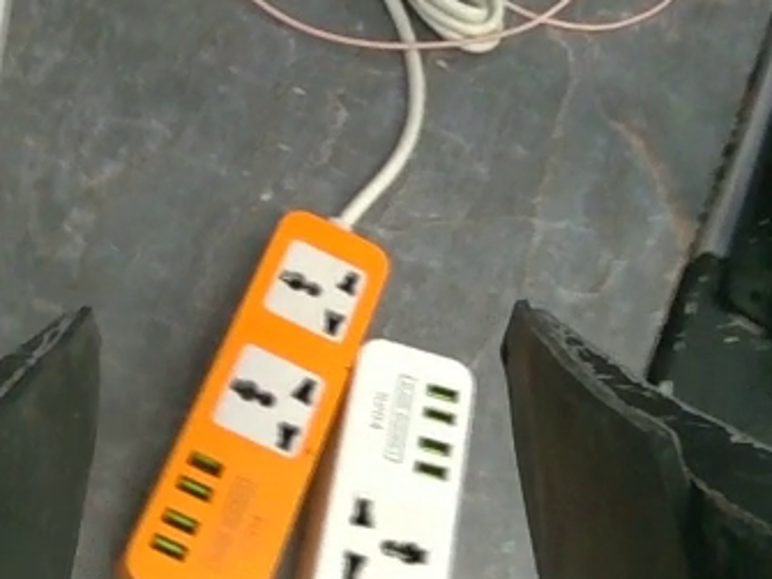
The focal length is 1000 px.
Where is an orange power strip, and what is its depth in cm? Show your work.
Location: (203, 552)
Edge pixels: (199, 394), (324, 447)
Size in pixels = √((324 - 199)² + (447 - 394)²) = 136 px
Physical size ≈ 5.0 cm
Distance = focal length · physical size / size in pixels = 1000 · 5.0 / 136 = 36.8 cm
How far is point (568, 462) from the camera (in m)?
0.11
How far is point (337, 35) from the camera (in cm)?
49.3
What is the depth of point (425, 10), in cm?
49.8
